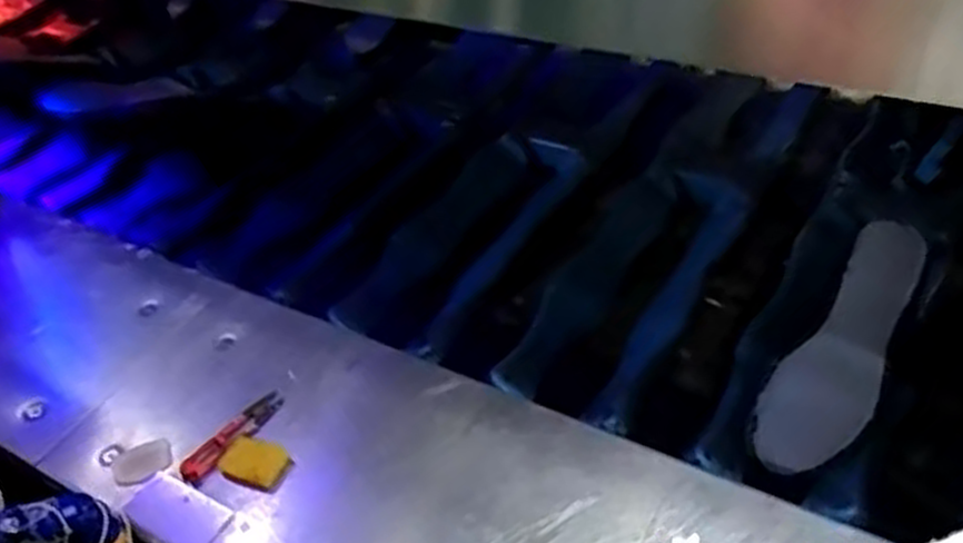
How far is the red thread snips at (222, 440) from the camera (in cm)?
71.9
